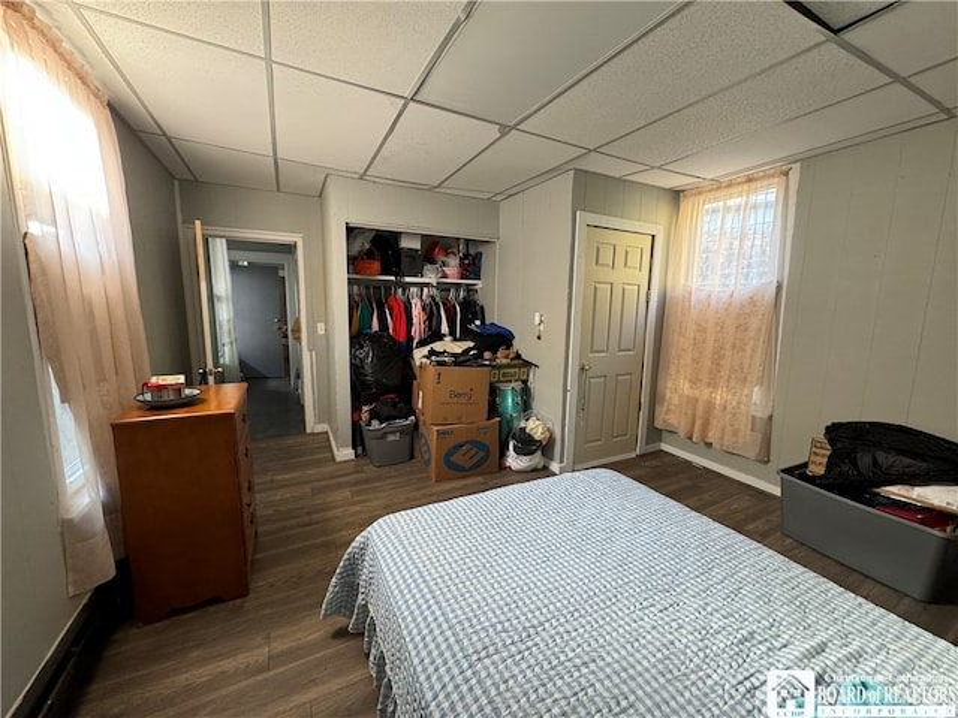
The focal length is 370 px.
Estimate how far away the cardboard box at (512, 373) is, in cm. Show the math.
Endpoints: (490, 373), (529, 370)
True size ~ 36.5 cm
Size in the image = sqrt((529 - 490)**2 + (373 - 370)**2) = 39 px
Depth = focal length * true size / size in the image = 370 * 36.5 / 39 = 346.3 cm
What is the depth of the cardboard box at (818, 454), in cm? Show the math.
Endpoints: (822, 437), (815, 476)
True size ~ 26.6 cm
Size in the image = sqrt((822 - 815)**2 + (476 - 437)**2) = 40 px
Depth = focal length * true size / size in the image = 370 * 26.6 / 40 = 246.1 cm
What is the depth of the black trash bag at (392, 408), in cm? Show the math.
Endpoints: (364, 416), (413, 410)
True size ~ 44.2 cm
Size in the image = sqrt((413 - 364)**2 + (416 - 410)**2) = 49 px
Depth = focal length * true size / size in the image = 370 * 44.2 / 49 = 333.8 cm
